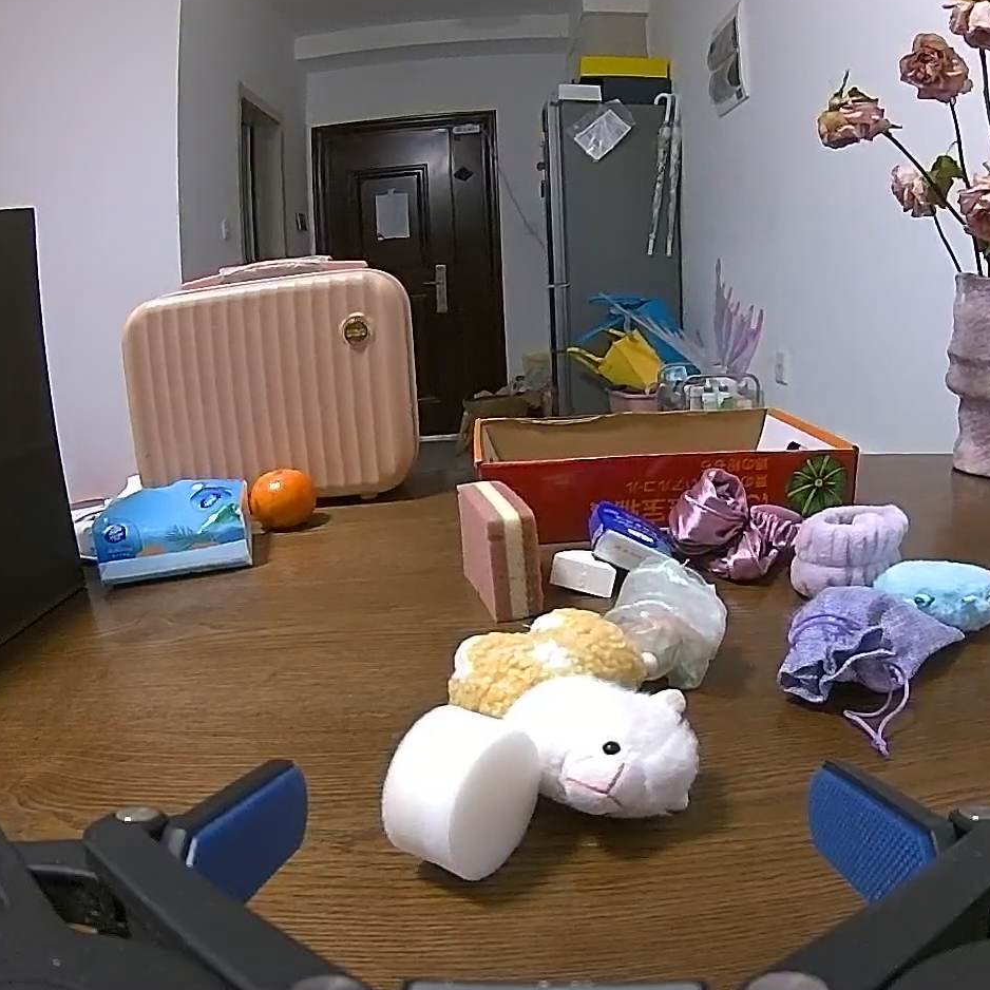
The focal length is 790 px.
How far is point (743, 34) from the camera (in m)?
2.00
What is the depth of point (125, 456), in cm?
278.8
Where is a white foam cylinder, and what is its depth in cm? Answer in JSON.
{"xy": [461, 783], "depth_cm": 25.7}
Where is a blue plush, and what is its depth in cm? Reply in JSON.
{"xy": [966, 597], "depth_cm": 43.5}
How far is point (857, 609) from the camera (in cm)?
40.3
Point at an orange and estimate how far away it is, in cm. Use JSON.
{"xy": [280, 498], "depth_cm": 70.3}
